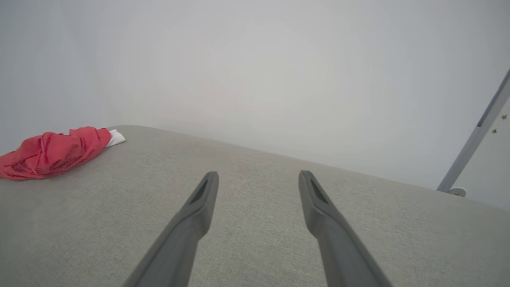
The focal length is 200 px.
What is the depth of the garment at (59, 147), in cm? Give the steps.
Actual size ≈ 7.9 cm
Endpoints: (54, 132), (67, 171)
Size in pixels = sqrt((67 - 54)^2 + (171 - 132)^2) = 41 px
Distance = focal length * actual size / size in pixels = 200 * 7.9 / 41 = 38.5 cm
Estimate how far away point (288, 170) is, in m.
0.41
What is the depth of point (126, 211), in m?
0.31
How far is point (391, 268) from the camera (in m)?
0.24
